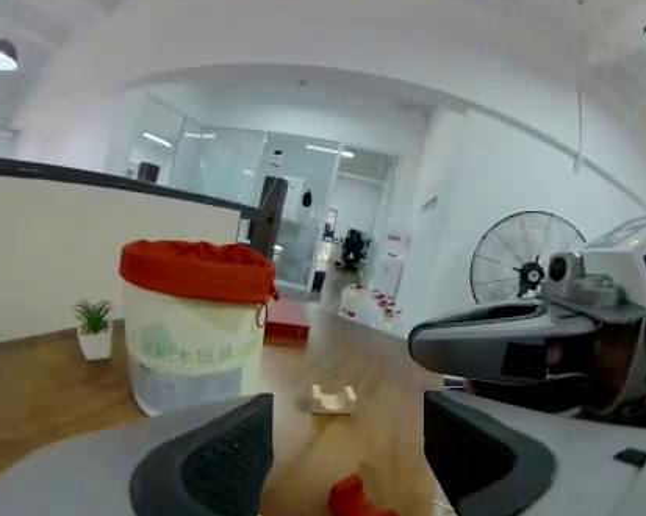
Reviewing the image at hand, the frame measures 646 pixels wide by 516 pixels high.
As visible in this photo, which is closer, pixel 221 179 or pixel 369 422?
pixel 369 422

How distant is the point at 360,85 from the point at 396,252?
174.4 cm

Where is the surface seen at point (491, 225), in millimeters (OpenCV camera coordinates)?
(1180, -249, 1420)

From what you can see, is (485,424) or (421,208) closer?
(485,424)

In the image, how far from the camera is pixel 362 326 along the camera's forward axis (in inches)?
26.25

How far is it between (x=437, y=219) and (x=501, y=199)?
1.671 feet

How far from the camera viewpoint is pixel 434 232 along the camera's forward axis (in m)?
1.750

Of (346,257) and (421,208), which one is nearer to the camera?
(421,208)

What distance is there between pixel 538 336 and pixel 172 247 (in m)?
0.406

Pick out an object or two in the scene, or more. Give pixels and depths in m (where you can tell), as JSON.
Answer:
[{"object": "container", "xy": [199, 324], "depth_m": 0.210}, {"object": "red block", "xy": [363, 510]}]

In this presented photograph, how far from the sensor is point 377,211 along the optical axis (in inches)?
159.72

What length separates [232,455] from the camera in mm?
55

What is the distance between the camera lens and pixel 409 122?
3.164 m

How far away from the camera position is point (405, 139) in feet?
10.520

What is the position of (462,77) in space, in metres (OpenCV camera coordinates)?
(0.969, -1.360, 1.341)

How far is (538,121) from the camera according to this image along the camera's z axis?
4.125 ft

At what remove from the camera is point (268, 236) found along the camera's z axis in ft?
5.725

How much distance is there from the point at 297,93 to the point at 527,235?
144.92 inches
